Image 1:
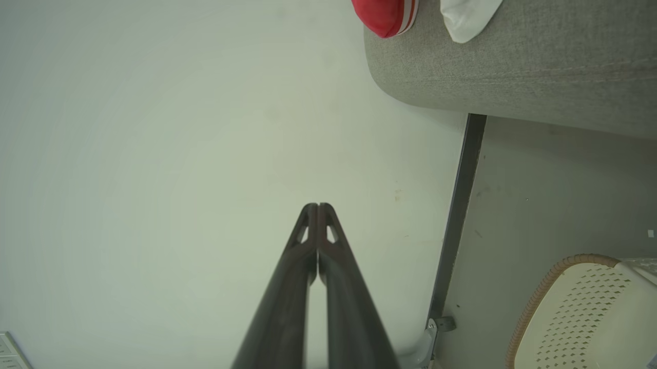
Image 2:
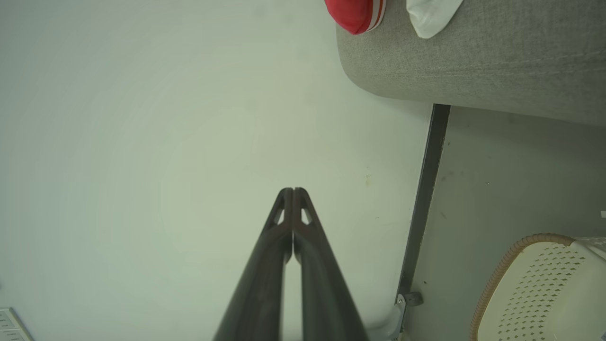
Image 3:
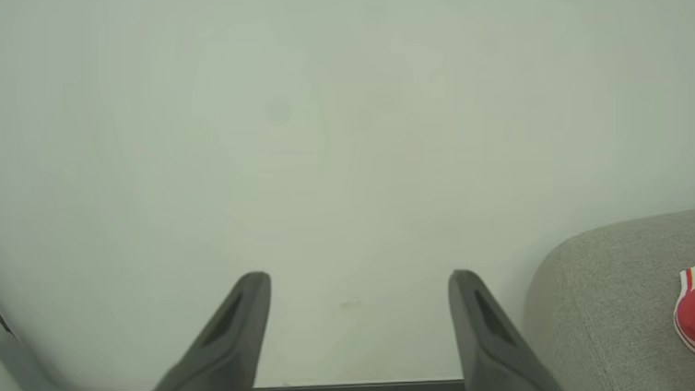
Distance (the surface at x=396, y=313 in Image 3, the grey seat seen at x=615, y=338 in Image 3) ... 15 inches
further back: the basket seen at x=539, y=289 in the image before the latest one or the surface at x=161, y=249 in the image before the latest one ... the surface at x=161, y=249 in the image before the latest one
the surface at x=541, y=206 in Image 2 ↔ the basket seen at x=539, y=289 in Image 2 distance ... 6 inches
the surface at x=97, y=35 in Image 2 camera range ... 17 inches
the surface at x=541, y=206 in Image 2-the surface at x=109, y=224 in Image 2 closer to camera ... the surface at x=541, y=206 in Image 2
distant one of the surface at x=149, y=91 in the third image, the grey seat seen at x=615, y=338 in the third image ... the surface at x=149, y=91 in the third image
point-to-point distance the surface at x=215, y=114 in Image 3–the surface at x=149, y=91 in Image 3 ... 3 inches
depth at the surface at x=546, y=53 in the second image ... 5 inches
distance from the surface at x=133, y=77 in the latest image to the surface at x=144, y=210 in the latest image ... 7 inches
